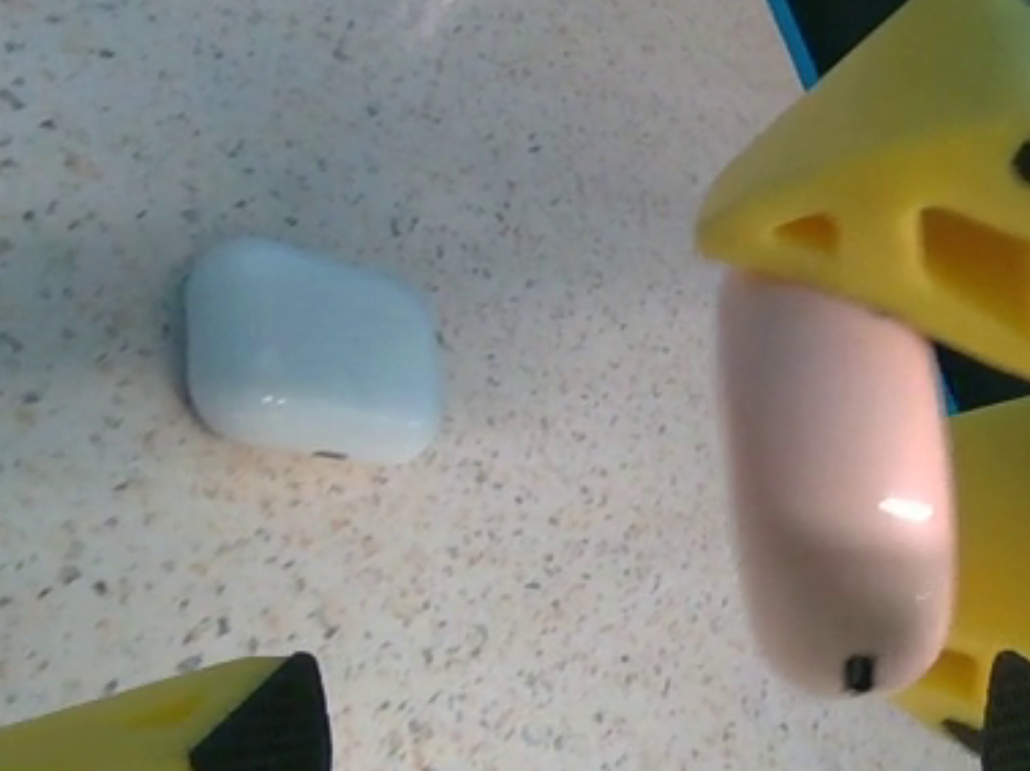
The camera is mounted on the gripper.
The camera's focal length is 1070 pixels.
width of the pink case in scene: 0.8 inches
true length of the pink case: 1.4 inches
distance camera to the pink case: 3.7 inches
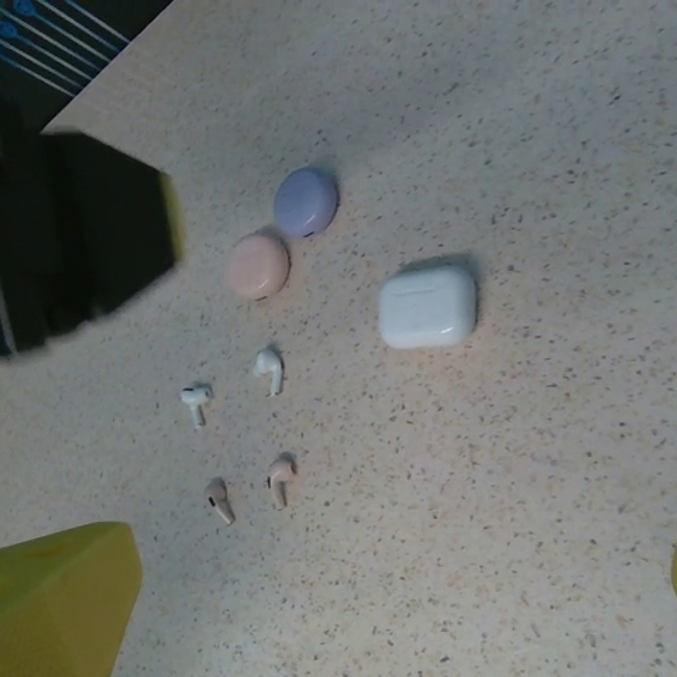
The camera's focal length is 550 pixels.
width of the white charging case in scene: 2.2 inches
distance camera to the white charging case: 12.0 inches
